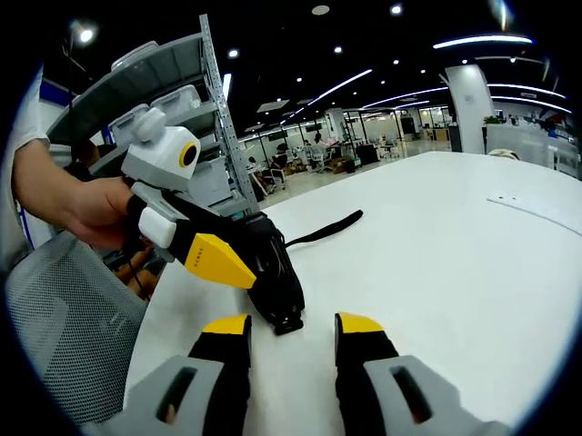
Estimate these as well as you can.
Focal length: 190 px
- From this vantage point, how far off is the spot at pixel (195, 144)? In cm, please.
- 17.2 cm.
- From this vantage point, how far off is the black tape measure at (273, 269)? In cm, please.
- 14.6 cm.
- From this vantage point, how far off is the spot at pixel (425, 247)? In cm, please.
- 18.2 cm.
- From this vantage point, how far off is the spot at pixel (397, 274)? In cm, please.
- 16.3 cm.
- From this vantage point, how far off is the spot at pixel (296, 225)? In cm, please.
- 35.4 cm.
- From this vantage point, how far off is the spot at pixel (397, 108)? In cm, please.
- 486.6 cm.
